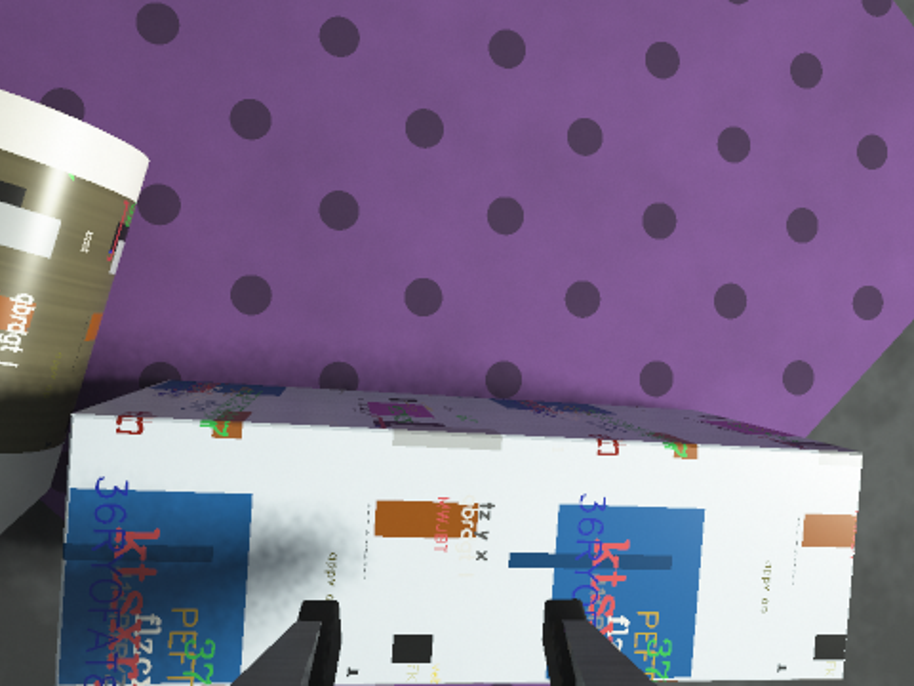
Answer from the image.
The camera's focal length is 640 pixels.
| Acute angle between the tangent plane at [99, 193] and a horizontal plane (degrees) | 62 deg |
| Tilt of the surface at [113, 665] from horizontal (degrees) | 0 deg |
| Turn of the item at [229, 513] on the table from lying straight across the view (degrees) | 4 deg |
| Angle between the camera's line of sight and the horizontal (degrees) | 79 deg |
